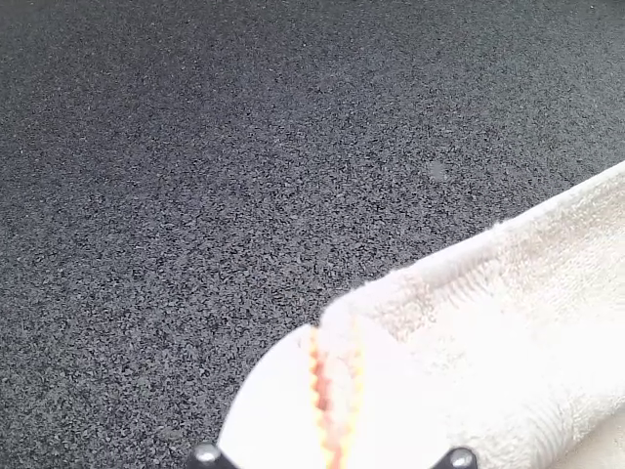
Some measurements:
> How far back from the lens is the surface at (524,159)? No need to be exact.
31 centimetres
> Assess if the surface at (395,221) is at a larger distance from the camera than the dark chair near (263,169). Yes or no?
I'd need a view that shows the dark chair, and this one doesn't.
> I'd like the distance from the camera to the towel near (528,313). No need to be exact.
22 centimetres
